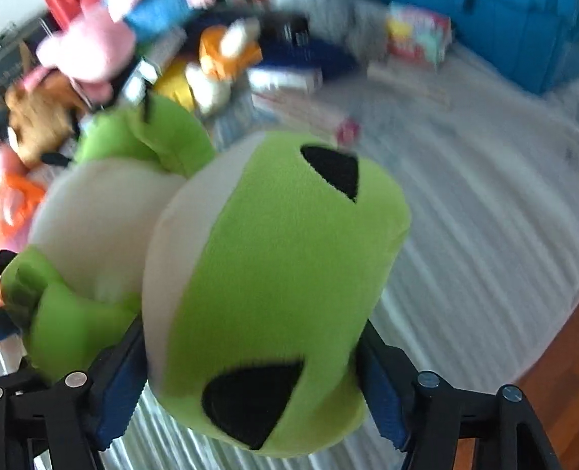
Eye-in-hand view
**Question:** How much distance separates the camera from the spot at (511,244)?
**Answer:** Maybe 186 mm.

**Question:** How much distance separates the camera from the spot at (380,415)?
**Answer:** Maybe 77 mm.

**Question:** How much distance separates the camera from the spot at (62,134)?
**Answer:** Maybe 230 mm.

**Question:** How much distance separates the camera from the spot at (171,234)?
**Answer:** Maybe 88 mm.

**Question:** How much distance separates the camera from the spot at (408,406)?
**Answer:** Maybe 66 mm.

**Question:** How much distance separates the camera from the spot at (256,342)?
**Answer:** Maybe 80 mm.

